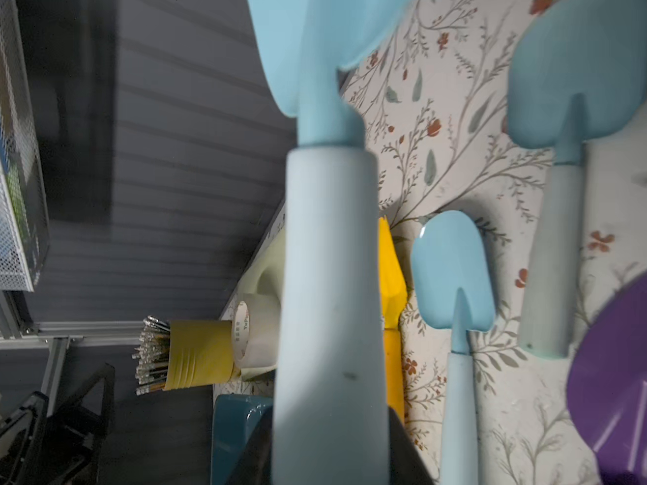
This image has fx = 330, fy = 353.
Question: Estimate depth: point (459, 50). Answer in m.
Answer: In this image, the depth of point (459, 50) is roughly 0.278 m.

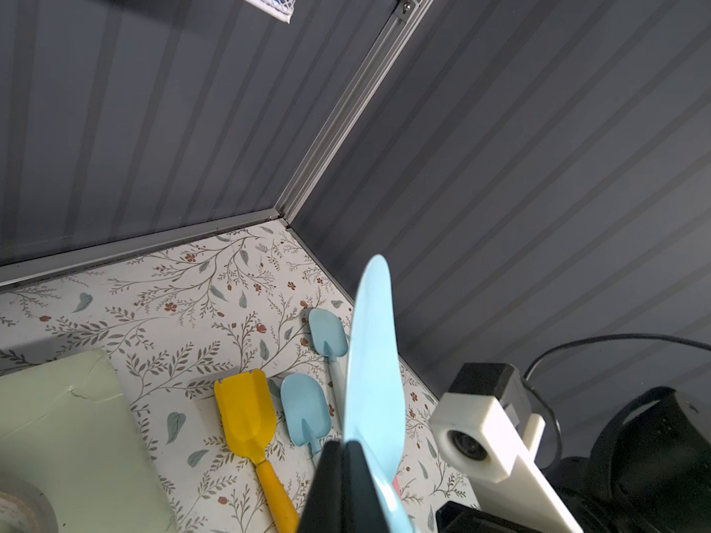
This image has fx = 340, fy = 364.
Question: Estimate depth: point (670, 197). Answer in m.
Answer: In this image, the depth of point (670, 197) is roughly 0.489 m.

